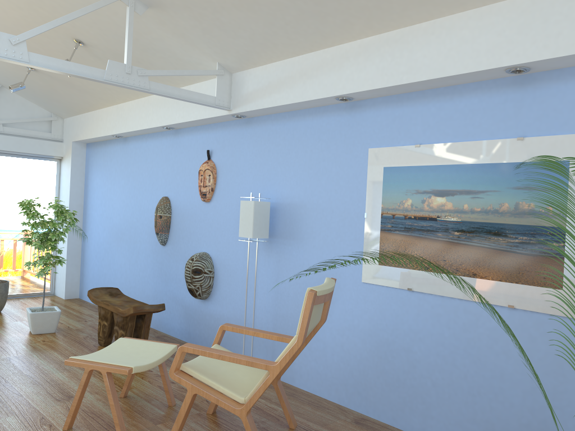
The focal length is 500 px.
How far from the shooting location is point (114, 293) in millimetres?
5065

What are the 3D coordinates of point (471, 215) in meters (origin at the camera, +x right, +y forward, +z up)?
(1.08, 2.93, 0.00)

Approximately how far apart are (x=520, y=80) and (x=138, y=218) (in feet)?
14.5

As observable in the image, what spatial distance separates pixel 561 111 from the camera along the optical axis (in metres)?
2.60

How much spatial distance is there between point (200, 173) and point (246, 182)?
67 cm

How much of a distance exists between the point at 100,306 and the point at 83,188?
284 cm

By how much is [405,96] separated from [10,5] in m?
3.60

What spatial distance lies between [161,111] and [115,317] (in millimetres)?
2126

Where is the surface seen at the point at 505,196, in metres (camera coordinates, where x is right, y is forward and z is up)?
(1.22, 2.79, 0.11)

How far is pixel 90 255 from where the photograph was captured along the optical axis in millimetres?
6848

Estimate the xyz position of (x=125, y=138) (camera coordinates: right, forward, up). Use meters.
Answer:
(-2.01, 6.19, 0.96)

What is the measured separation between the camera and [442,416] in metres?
3.03

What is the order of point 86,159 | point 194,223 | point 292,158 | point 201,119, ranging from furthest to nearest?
point 86,159, point 194,223, point 201,119, point 292,158

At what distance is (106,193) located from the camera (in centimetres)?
652

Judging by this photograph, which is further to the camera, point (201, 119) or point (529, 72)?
point (201, 119)

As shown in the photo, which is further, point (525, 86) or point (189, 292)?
point (189, 292)

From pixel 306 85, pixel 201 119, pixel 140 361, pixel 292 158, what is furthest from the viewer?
pixel 201 119

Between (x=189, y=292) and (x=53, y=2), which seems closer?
(x=53, y=2)

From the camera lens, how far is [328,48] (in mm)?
3525

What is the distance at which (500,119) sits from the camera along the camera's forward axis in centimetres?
283

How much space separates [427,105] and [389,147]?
37 cm

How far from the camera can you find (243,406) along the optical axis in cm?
266

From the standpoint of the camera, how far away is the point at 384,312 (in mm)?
3355
